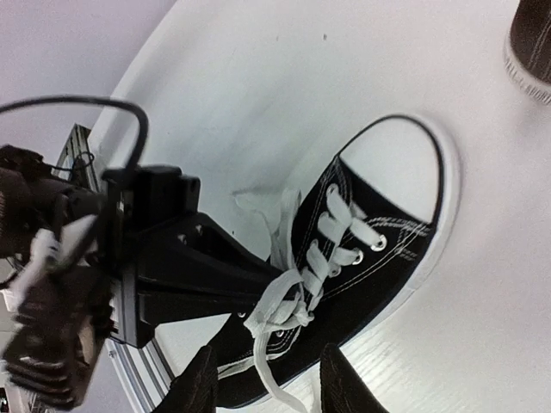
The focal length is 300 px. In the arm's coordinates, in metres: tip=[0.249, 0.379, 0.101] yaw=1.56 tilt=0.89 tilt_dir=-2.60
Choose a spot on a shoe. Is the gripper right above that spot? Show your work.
Shoe: at (356, 247)
Spot straight below the gripper: (349, 324)
Gap right in the image: about 0.008 m
Gap up in the image: about 0.045 m
Image right, in the arm's axes = (cos(yaw), sin(yaw)) = (cos(1.56), sin(1.56)) = (0.011, 1.000)
Image up, in the arm's axes = (-sin(yaw), cos(yaw)) = (-1.000, 0.011)
Move = gap right * image right + gap up * image up = 0.008 * (0.011, 1.000) + 0.045 * (-1.000, 0.011) = (-0.045, 0.008) m
Goal = tip + move = (0.249, 0.379) + (-0.045, 0.008) = (0.204, 0.387) m
Length of the move = sqrt((-0.045)^2 + 0.008^2) = 0.046 m
Lined up (within 0.02 m)? 0.046 >= 0.02, so no
